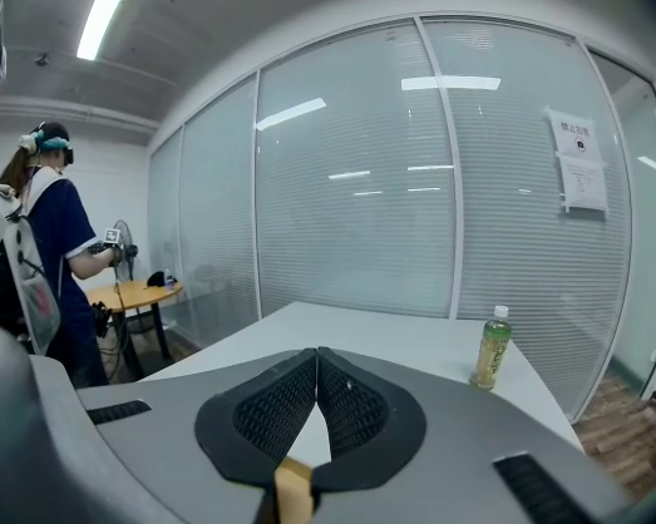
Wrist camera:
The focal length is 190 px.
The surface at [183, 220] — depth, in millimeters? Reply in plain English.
The surface at [183, 220] has a depth from the camera of 1475 millimeters.
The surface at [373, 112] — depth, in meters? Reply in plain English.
The z-distance from the camera to the surface at [373, 112] is 0.769 meters.
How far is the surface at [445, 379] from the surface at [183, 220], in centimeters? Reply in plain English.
The distance from the surface at [445, 379] to the surface at [183, 220] is 209.7 centimeters.
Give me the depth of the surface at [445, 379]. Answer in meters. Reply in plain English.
The camera sees the surface at [445, 379] at a depth of 0.414 meters.
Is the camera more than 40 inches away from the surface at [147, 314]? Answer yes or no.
yes
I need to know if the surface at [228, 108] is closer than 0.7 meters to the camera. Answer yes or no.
no
